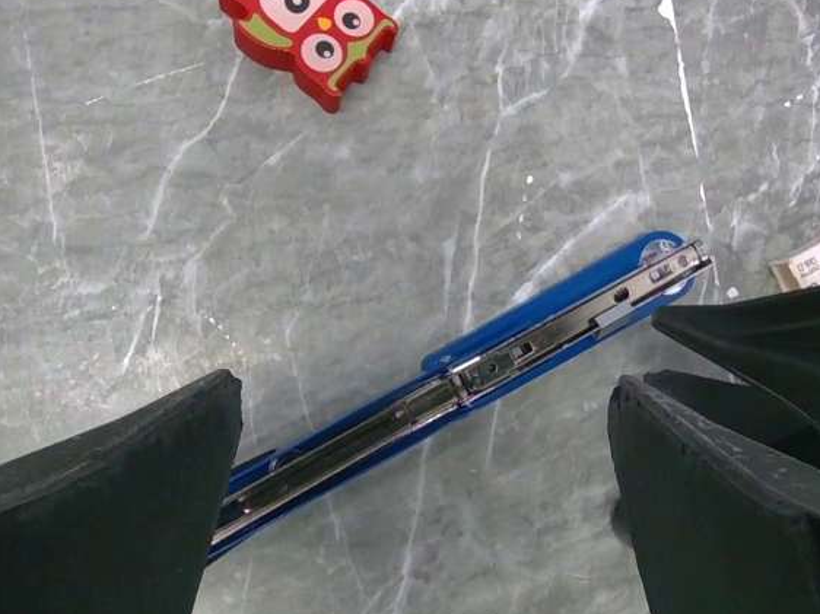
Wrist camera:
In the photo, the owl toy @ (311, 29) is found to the left of the gripper.
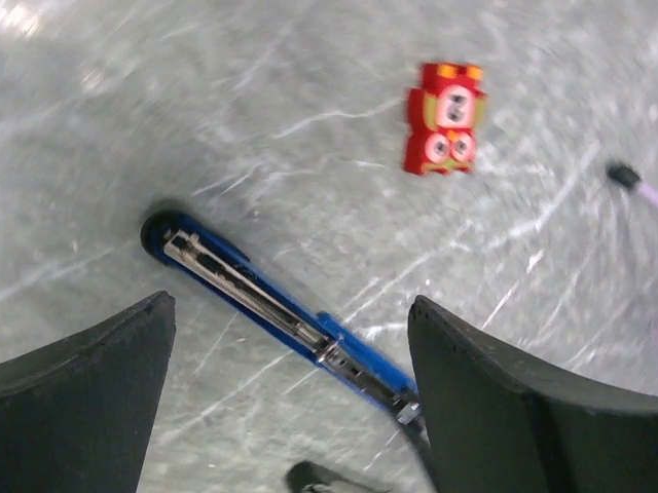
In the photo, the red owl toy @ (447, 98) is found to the right of the gripper.
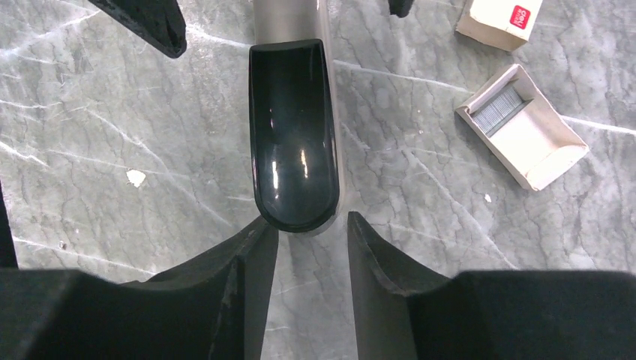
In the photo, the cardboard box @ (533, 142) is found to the right of the gripper.
